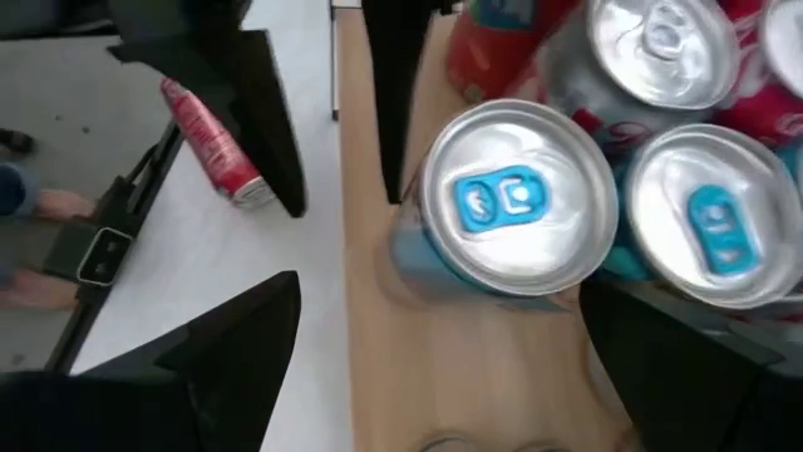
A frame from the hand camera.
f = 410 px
Sweeping the red can at 503,26 closer to the silver-and-red can at 634,68: fingers go on which side of the red can at 503,26, left or right, in the camera view?

left

In the camera view, does sliding the silver-and-red can at 634,68 toward the red can at 503,26 mean moving it left or right?

left

